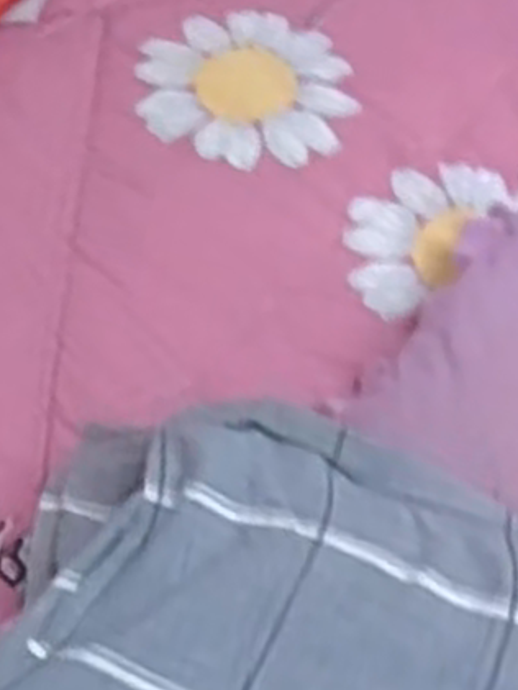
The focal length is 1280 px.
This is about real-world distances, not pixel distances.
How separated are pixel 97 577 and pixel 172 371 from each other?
30.6cm

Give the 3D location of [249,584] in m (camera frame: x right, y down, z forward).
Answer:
(-0.005, 0.112, 0.634)

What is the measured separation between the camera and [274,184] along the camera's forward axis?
994 millimetres

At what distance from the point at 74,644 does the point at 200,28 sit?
2.019 ft

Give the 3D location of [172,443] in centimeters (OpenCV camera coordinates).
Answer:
(-4.5, 5.0, 68.2)

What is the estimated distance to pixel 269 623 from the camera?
62.2 centimetres

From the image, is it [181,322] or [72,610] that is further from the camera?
[181,322]

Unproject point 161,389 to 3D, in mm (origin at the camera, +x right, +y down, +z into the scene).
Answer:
(-70, 31, 925)

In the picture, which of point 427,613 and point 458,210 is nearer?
point 427,613

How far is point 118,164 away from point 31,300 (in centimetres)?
13.8

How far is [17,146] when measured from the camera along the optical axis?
3.278 feet

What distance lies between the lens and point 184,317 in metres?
0.952

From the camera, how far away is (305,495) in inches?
26.16

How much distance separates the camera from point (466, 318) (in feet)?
2.655

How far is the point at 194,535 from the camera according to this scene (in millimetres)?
654

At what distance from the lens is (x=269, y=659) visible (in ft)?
2.009

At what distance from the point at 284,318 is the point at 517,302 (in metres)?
0.202

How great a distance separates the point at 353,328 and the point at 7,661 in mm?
416

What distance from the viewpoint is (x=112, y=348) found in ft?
3.058

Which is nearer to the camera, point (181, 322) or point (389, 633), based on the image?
point (389, 633)

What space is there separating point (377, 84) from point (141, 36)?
8.13 inches
